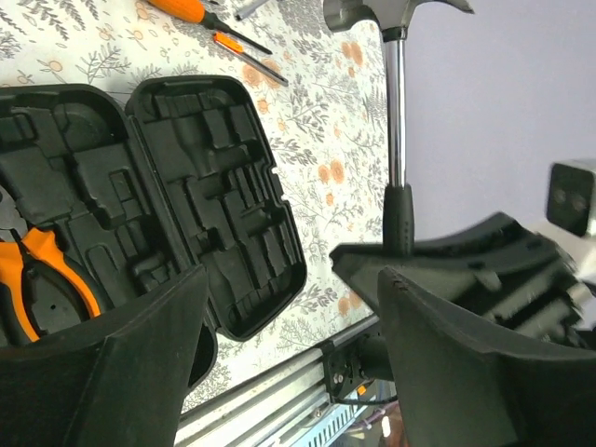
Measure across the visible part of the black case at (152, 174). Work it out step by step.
Actual span ≈ 27.5 cm
Opposite edges: (74, 85), (277, 315)
Span in the image = √((277 − 74)² + (315 − 85)²) = 307 px
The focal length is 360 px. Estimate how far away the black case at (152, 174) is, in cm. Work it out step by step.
Distance from the camera = focal length × actual span ÷ span in the image = 360 × 27.5 ÷ 307 = 32.2 cm
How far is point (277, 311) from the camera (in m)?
0.394
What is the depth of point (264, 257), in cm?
40.1
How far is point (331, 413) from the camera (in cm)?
49.7
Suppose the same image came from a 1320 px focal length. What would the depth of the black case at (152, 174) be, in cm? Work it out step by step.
Distance from the camera = focal length × actual span ÷ span in the image = 1320 × 27.5 ÷ 307 = 118.2 cm
